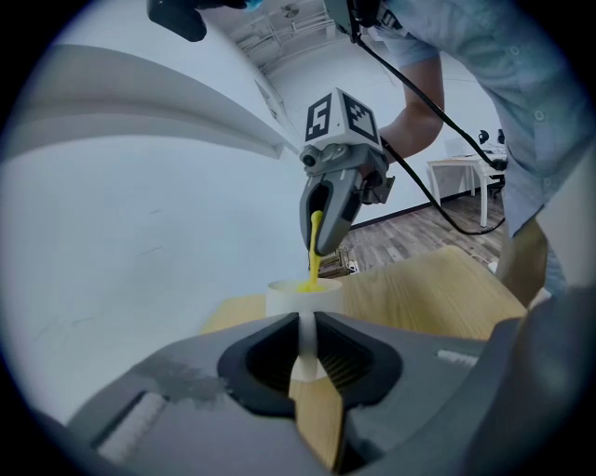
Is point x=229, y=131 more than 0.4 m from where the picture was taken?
yes
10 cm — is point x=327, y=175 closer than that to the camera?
no
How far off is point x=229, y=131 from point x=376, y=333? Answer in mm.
994 mm
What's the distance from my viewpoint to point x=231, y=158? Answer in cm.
61.8 cm
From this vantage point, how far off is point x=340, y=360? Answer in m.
0.068 m
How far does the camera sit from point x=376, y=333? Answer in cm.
6.5 cm
